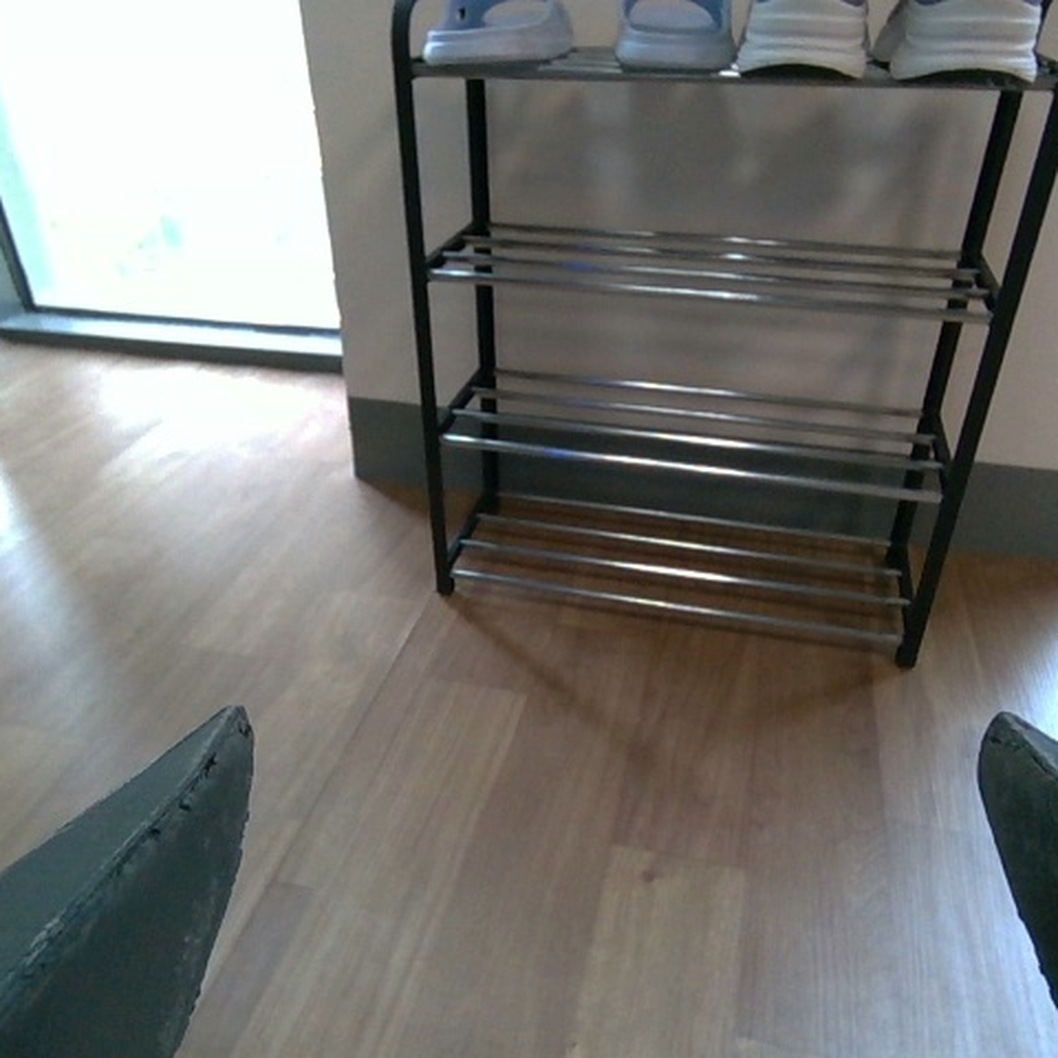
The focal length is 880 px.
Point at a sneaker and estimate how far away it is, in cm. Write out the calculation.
Pixel: (929, 38)
Edge pixels: (878, 40), (1034, 40)
Size in the image = 1034 - 878 = 156 px
Physical size ≈ 10.0 cm
Distance = focal length * physical size / size in the image = 880 * 10.0 / 156 = 56.4 cm
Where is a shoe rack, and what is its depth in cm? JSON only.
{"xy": [772, 574], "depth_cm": 102.8}
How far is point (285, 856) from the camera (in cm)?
69.7
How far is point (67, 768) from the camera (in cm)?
77.7
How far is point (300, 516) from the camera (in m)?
1.117
